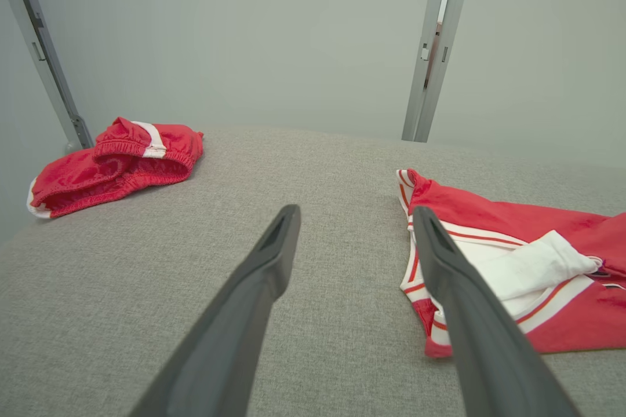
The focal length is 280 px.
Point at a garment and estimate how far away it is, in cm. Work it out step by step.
Pixel: (145, 154)
Edge pixels: (104, 132), (123, 197)
Size in the image = √((123 − 104)² + (197 − 132)²) = 68 px
Physical size ≈ 7.3 cm
Distance = focal length × physical size ÷ size in the image = 280 × 7.3 ÷ 68 = 30.1 cm
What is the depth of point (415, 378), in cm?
18.6
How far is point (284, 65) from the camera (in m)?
0.740
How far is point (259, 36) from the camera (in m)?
0.705
